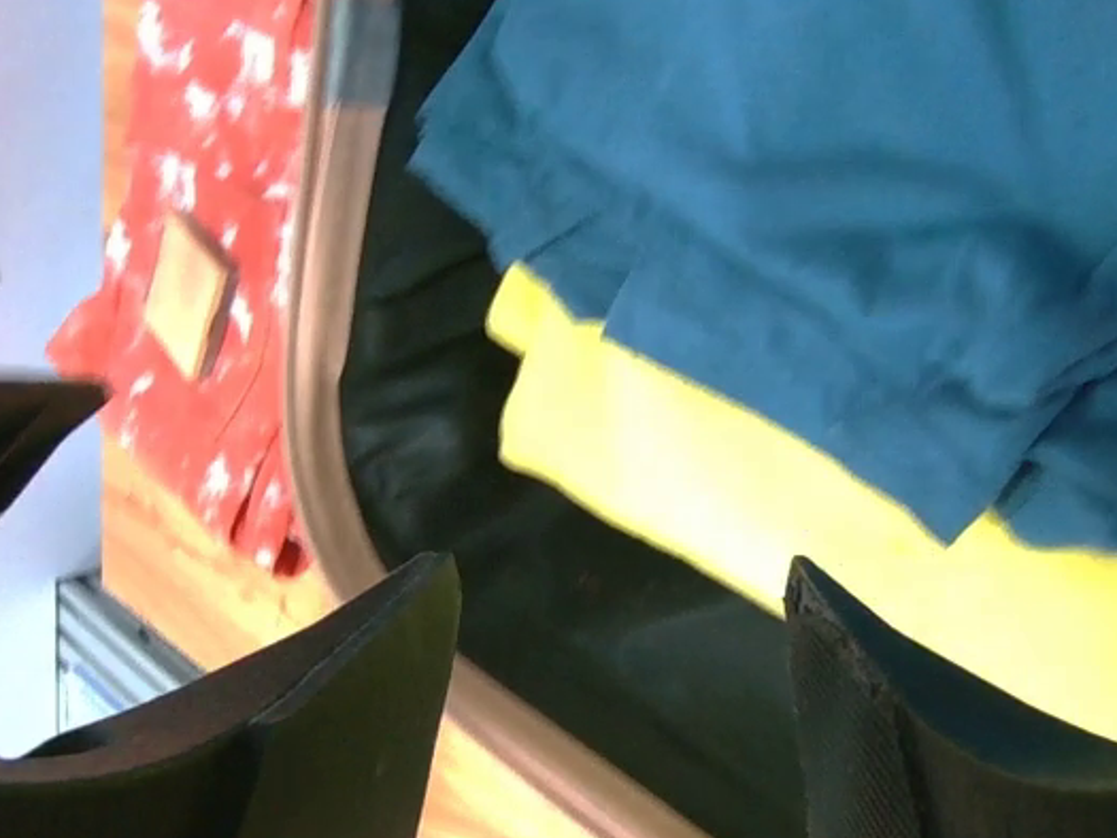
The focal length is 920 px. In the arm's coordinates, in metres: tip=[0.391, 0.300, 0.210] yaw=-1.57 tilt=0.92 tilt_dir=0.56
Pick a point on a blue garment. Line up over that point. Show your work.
Blue garment: pixel (918, 183)
Going straight down, the gripper lands at: (862, 490)
Error right in the picture ~ 0.011 m
Error up in the picture ~ 0.076 m
Picture right, in the arm's axes = (cos(yaw), sin(yaw)) = (cos(-1.57), sin(-1.57)) = (0.001, -1.000)
Picture up, in the arm's axes = (-sin(yaw), cos(yaw)) = (1.000, 0.001)
Move = error right * picture right + error up * picture up = 0.011 * (0.001, -1.000) + 0.076 * (1.000, 0.001) = (0.076, -0.011) m
New position = tip + move = (0.391, 0.300) + (0.076, -0.011) = (0.467, 0.289) m
Distance to move = sqrt(0.076**2 + (-0.011)**2) = 0.077 m
Lined up before the move (within 0.02 m)? 0.077 >= 0.02, so no
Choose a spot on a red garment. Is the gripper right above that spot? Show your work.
Red garment: pixel (215, 132)
Going straight down, the gripper lands at: (862, 490)
Error right in the picture ~ -0.361 m
Error up in the picture ~ 0.141 m
Picture right, in the arm's axes = (cos(yaw), sin(yaw)) = (cos(-1.57), sin(-1.57)) = (0.001, -1.000)
Picture up, in the arm's axes = (-sin(yaw), cos(yaw)) = (1.000, 0.001)
Move = error right * picture right + error up * picture up = -0.361 * (0.001, -1.000) + 0.141 * (1.000, 0.001) = (0.141, 0.361) m
New position = tip + move = (0.391, 0.300) + (0.141, 0.361) = (0.532, 0.661) m
Distance to move = sqrt(0.141**2 + 0.361**2) = 0.388 m
Lined up (within 0.02 m)? 0.388 >= 0.02, so no
